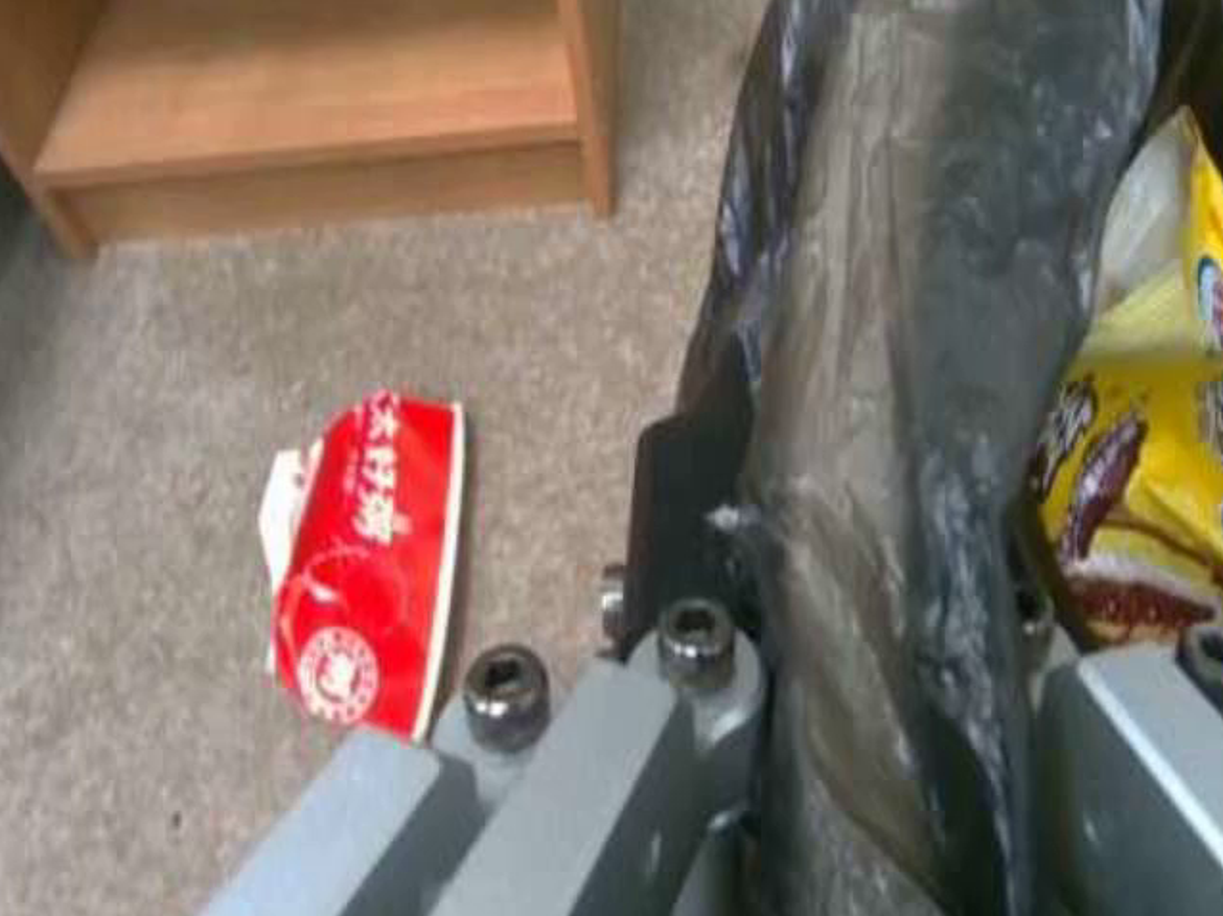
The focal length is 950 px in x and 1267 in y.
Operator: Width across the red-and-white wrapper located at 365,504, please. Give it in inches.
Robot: 3.9 in wide.
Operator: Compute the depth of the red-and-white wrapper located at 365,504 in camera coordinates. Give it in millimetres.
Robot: It's about 539 mm away.
